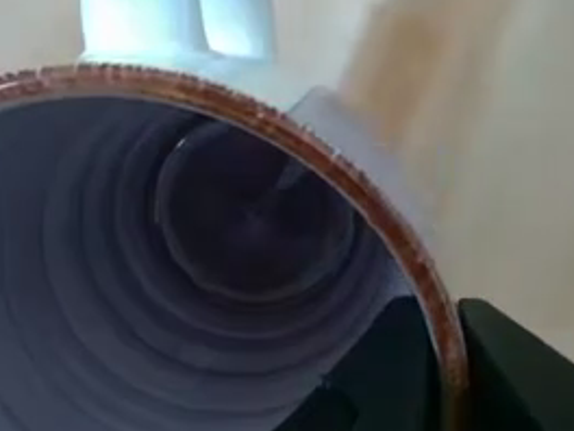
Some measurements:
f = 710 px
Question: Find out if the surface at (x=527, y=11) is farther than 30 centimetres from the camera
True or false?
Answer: false

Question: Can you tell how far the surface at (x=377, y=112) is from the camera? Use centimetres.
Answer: About 35.9 centimetres.

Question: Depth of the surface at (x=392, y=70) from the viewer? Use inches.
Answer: Roughly 14.0 inches.

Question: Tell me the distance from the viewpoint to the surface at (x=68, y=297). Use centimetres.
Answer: It's roughly 13.9 centimetres from the lens.

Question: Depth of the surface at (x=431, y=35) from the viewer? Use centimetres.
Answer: Roughly 35.3 centimetres.

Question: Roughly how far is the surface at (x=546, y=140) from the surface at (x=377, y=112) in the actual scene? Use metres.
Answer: About 0.150 metres apart.

